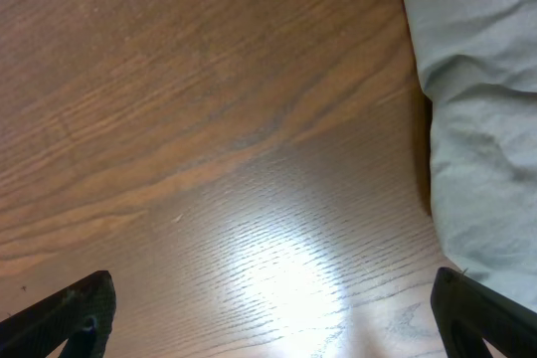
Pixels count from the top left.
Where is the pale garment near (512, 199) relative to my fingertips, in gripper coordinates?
17.0 cm right / 3.7 cm down / 12.9 cm forward.

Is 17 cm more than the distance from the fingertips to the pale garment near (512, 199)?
No.

